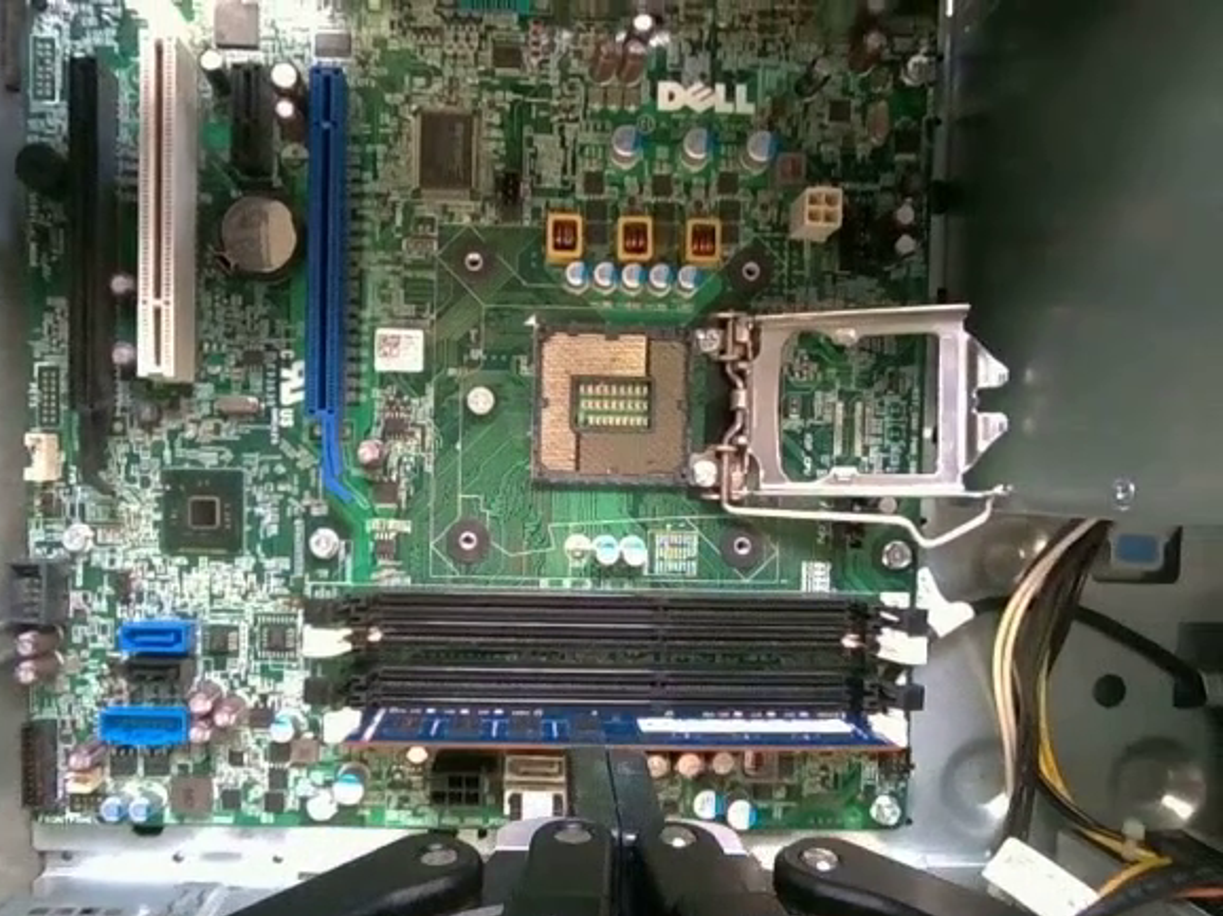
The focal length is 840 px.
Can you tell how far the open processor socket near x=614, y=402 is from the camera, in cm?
22.7 cm

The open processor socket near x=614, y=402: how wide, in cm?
4.1 cm

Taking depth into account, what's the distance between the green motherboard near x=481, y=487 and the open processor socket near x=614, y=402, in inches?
1.7 in

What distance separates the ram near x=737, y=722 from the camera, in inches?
8.6 in

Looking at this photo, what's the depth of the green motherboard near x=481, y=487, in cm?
22.9 cm

